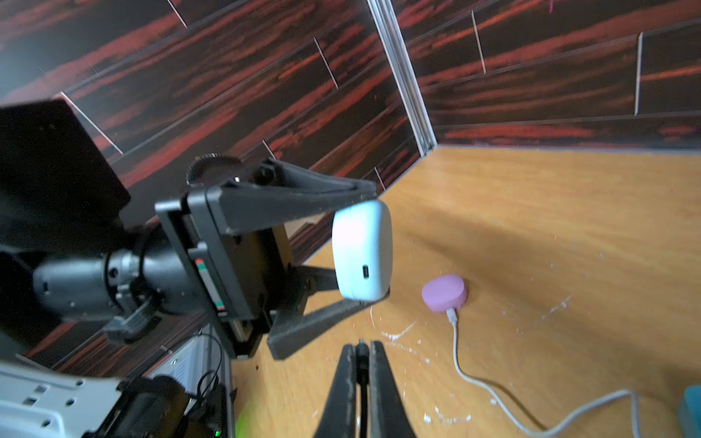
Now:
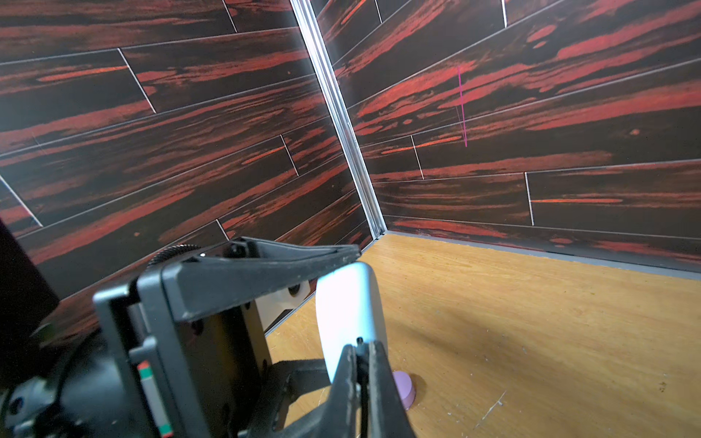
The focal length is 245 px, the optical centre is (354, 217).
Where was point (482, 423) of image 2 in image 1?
[541, 321]
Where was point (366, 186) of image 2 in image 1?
[413, 93]
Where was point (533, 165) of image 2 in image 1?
[656, 20]
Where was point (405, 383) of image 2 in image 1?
[456, 285]
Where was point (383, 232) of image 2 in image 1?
[433, 147]
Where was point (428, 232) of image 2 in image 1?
[487, 141]
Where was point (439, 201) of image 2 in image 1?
[504, 99]
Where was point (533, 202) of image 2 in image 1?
[644, 79]
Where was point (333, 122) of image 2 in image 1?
[373, 15]
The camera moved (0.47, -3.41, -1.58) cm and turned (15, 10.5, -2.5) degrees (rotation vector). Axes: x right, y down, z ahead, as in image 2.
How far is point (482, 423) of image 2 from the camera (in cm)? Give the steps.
In image 1: (541, 321)
Lens distortion: small, but non-square pixels can throw off triangulation
Depth by eye ≈ 28.5 cm
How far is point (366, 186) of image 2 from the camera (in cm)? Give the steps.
In image 1: (413, 93)
Lens distortion: small, but non-square pixels can throw off triangulation
Depth by eye ≈ 78.5 cm
